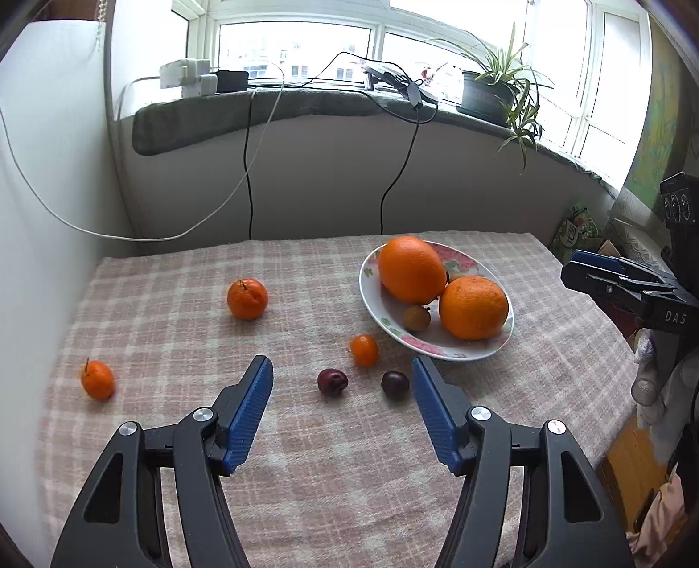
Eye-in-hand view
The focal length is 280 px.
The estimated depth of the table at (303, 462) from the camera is 6.6 inches.
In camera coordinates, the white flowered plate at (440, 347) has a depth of 9.4 inches.
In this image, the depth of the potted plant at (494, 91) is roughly 17.0 inches.
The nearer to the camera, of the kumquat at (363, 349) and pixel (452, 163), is the kumquat at (363, 349).
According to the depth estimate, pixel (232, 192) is 16.3 inches from the camera.
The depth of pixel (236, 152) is 14.7 inches.
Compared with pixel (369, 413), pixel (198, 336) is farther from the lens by 1.3 inches.
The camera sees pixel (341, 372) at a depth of 8.5 inches.
